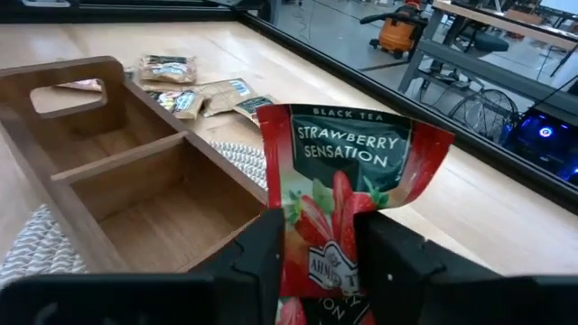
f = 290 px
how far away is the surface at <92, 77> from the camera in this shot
Roughly 19.4 centimeters from the viewpoint.

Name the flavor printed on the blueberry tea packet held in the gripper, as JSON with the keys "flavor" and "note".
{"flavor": "Strawberry Sensation", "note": "The packet in the gripper is strawberry, not blueberry."}

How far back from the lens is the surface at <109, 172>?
It's 15.3 centimeters away.

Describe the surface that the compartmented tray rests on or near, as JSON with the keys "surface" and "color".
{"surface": "smooth tabletop that looks like wood", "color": "light tan"}

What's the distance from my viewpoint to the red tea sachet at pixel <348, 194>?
About 8.7 centimeters.

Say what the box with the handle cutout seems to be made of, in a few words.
Brown wood

